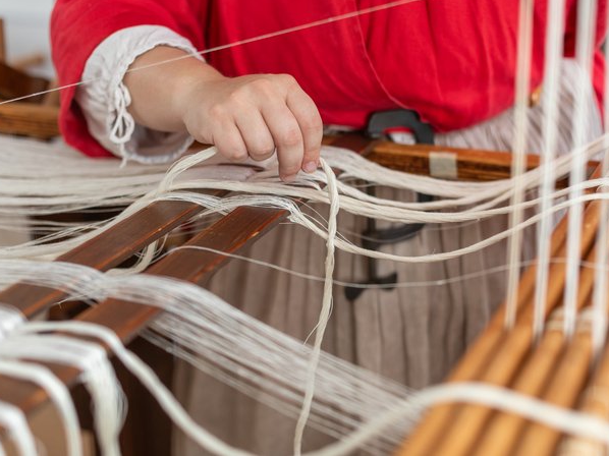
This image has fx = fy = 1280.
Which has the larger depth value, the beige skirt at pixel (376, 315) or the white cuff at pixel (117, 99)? The beige skirt.
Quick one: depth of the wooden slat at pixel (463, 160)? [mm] 1141mm.
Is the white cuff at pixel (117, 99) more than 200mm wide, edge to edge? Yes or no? No.
